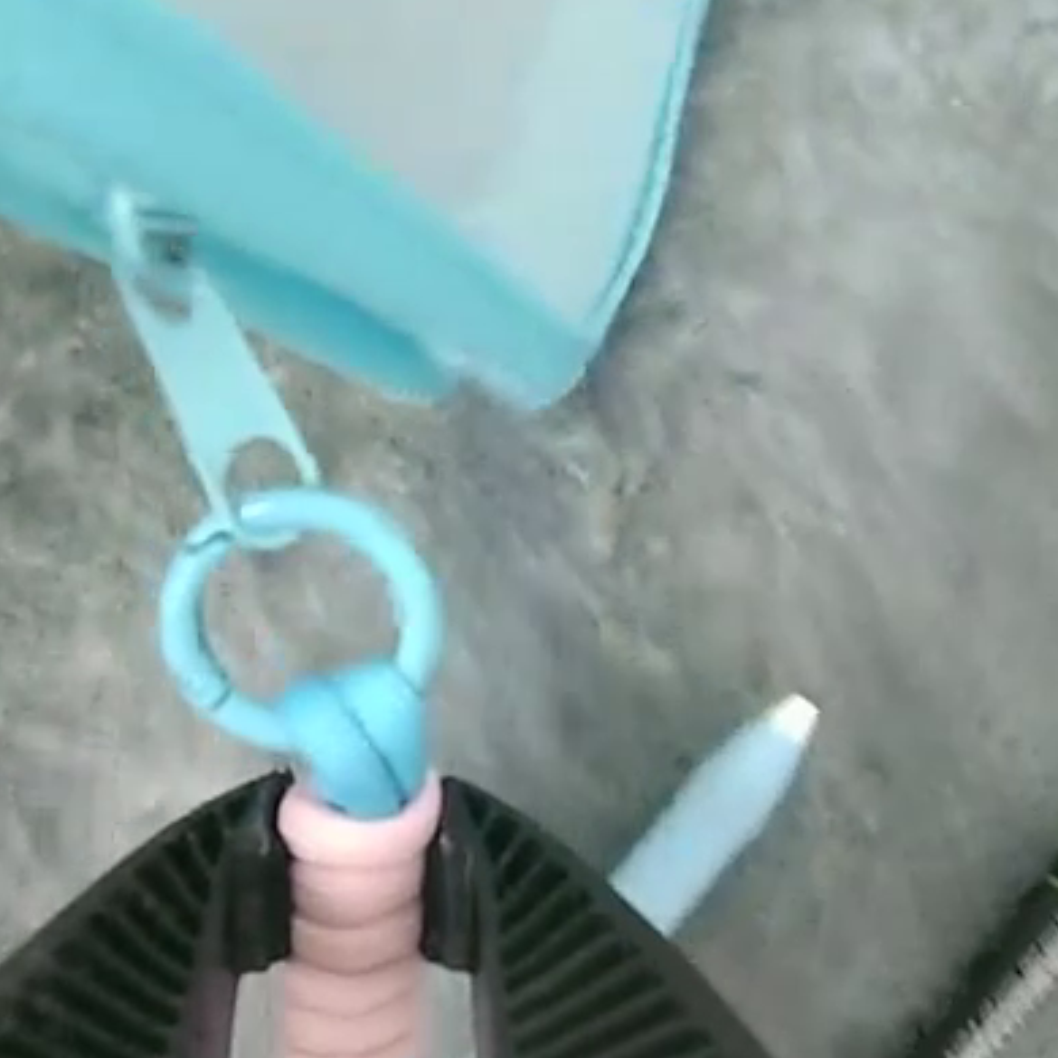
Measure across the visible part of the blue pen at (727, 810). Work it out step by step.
Real size ≈ 1.3 cm
Opposite edges: (689, 777), (759, 837)
Size in the image = √((759 - 689)² + (837 - 777)²) = 92 px
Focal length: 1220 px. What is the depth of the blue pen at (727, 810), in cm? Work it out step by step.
Distance from the camera = focal length × real size / size in the image = 1220 × 1.3 / 92 = 17.2 cm
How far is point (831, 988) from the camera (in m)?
0.182
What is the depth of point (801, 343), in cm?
17.3
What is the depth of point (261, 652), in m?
0.170
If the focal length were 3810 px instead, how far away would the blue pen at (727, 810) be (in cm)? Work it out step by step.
Distance from the camera = focal length × real size / size in the image = 3810 × 1.3 / 92 = 53.8 cm
